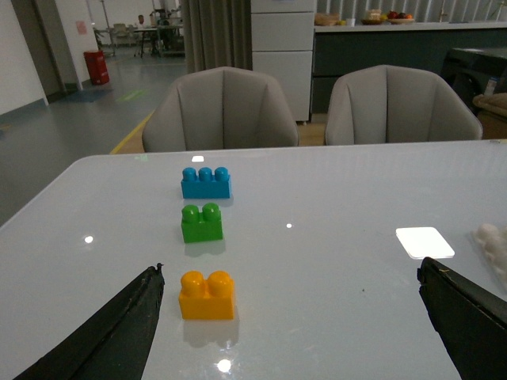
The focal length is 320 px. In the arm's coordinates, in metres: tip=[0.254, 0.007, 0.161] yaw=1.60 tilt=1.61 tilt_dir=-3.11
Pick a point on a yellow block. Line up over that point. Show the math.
Yellow block: pixel (207, 295)
Going straight down, the gripper lands: below the picture
Gap right in the picture ≈ -0.057 m
Gap up in the picture ≈ 0.195 m
Picture right, in the arm's axes = (cos(yaw), sin(yaw)) = (cos(1.60), sin(1.60)) = (-0.029, 1.000)
Picture up, in the arm's axes = (-sin(yaw), cos(yaw)) = (-1.000, -0.029)
Move = gap right * picture right + gap up * picture up = -0.057 * (-0.029, 1.000) + 0.195 * (-1.000, -0.029) = (-0.193, -0.063) m
Target = tip + move = (0.254, 0.007) + (-0.193, -0.063) = (0.061, -0.056) m
Distance to move = sqrt((-0.193)^2 + (-0.063)^2) = 0.203 m
Lined up already (within 0.02 m)? 0.203 >= 0.02, so no
